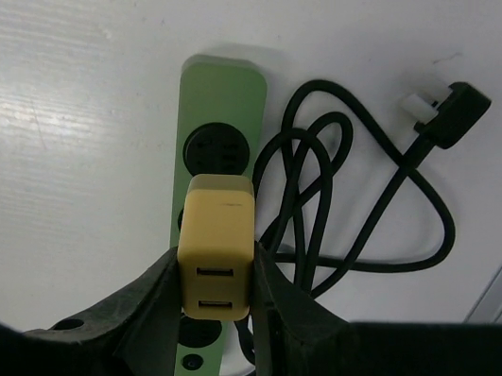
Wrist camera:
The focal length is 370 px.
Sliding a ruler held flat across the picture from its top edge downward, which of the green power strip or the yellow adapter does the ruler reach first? the green power strip
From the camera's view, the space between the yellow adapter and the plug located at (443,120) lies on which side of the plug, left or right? left
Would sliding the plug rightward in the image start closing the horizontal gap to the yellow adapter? no
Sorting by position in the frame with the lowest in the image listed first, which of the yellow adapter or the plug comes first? the yellow adapter
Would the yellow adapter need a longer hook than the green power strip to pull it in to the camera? no
